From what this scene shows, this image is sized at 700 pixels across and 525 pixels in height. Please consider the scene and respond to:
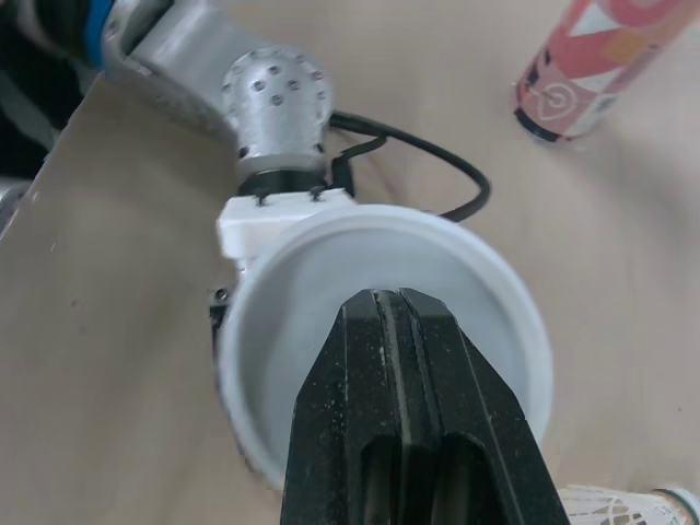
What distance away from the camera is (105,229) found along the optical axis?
239 millimetres

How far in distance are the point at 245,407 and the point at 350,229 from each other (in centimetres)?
4.4

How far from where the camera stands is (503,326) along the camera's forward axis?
0.091 metres

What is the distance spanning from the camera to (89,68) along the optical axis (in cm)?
23.5

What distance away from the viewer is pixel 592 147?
330 mm

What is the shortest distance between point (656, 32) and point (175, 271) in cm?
30.4

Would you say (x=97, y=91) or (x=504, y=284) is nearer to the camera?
(x=504, y=284)

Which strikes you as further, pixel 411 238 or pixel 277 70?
pixel 277 70

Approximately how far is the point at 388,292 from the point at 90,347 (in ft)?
0.633

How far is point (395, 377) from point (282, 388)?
0.119 ft

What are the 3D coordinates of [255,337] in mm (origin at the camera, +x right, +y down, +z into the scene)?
(-21, 16, 91)

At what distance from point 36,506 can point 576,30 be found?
1.252 feet

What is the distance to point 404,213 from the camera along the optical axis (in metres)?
0.095

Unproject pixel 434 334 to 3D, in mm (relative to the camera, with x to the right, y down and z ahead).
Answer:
(14, 11, 71)

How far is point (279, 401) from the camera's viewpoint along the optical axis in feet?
0.296

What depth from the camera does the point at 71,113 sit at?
0.284 metres

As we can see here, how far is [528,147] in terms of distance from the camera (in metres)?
0.319

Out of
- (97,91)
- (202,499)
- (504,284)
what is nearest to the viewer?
(504,284)

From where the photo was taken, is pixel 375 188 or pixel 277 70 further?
pixel 375 188

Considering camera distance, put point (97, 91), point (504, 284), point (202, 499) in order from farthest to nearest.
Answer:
1. point (97, 91)
2. point (202, 499)
3. point (504, 284)

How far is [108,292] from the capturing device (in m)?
0.225

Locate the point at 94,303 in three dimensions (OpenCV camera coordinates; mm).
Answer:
(-134, 20, 222)

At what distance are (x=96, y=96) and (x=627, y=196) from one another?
378 millimetres
